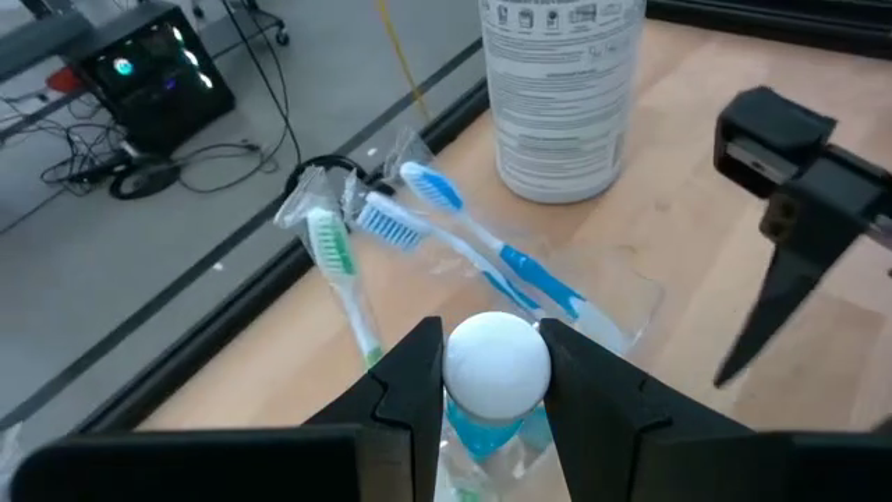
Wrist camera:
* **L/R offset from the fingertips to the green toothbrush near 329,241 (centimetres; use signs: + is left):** 6
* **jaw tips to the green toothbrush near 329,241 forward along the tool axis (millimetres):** 64
